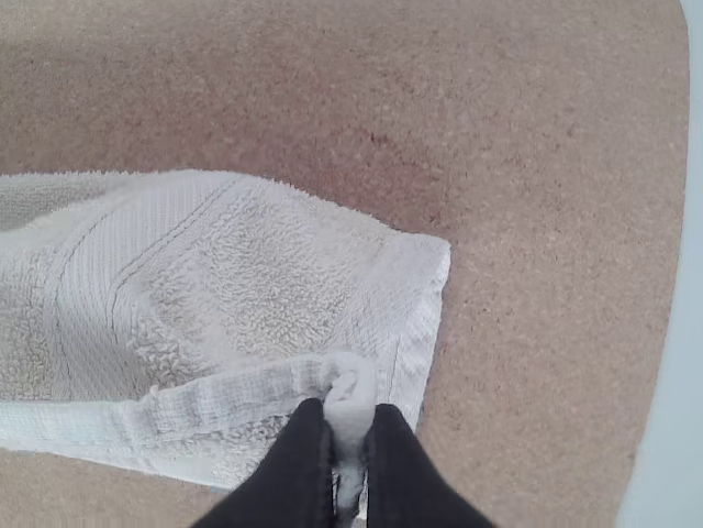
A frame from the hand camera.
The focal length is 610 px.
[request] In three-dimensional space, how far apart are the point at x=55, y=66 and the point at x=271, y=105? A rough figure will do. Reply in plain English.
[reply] Close to 10 cm.
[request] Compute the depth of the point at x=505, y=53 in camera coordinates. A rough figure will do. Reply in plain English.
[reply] I'd estimate 22 cm.
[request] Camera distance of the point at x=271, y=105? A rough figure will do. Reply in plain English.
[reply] Looks like 21 cm.
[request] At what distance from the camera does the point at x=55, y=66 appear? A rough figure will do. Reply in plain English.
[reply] 21 cm.
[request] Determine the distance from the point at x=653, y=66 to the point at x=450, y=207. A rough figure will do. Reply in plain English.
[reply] ~12 cm
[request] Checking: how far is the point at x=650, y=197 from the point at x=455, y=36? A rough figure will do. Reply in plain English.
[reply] I'd say 10 cm.
